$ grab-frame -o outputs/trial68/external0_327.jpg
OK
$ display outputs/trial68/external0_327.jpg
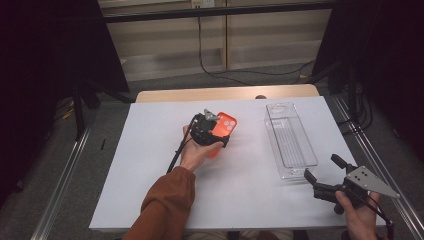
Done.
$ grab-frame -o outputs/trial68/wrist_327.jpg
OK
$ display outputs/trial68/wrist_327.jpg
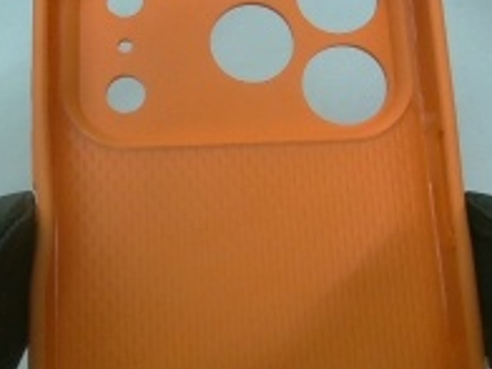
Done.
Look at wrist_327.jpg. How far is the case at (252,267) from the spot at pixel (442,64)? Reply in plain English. My estimate is 46 millimetres.
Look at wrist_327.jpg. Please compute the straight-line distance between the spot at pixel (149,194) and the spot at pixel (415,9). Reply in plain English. Estimated: 56 millimetres.
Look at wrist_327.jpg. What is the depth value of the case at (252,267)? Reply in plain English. Depth: 92 millimetres.
